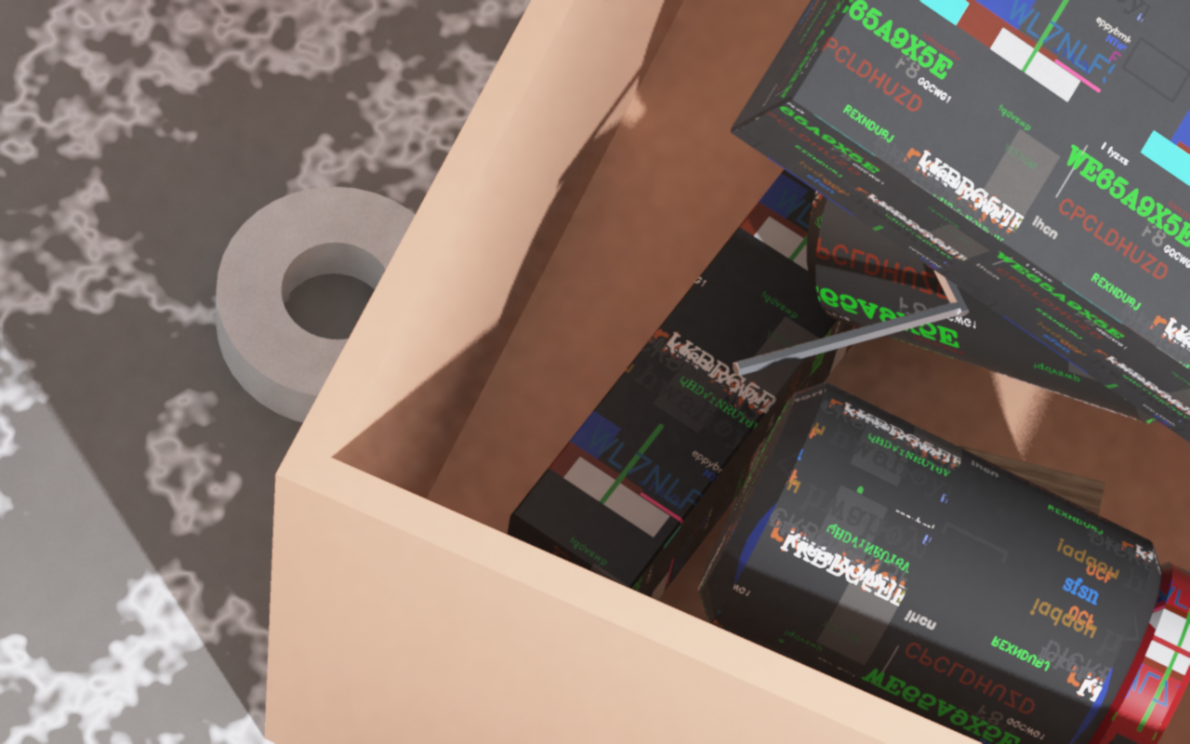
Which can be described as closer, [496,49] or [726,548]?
[726,548]

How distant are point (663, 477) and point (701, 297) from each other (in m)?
0.06

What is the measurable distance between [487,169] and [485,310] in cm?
10.1

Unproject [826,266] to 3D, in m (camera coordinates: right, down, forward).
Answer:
(0.063, -0.029, 1.107)

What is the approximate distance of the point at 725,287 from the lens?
1149 millimetres

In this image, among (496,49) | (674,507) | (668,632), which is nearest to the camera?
(668,632)

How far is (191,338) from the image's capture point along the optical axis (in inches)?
46.60

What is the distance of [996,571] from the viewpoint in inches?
40.25

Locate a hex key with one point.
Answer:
(859, 334)

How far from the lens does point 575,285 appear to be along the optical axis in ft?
3.94

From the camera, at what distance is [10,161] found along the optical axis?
1.21 meters

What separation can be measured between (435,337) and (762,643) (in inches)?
4.60

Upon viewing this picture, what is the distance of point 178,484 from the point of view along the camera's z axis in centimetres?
116.2

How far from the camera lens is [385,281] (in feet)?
3.30

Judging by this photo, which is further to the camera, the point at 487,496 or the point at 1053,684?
the point at 487,496

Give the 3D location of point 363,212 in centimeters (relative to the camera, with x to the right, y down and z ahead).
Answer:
(-6.8, -4.7, 118.6)

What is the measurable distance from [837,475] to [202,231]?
0.26 meters

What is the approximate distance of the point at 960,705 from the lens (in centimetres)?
103.1
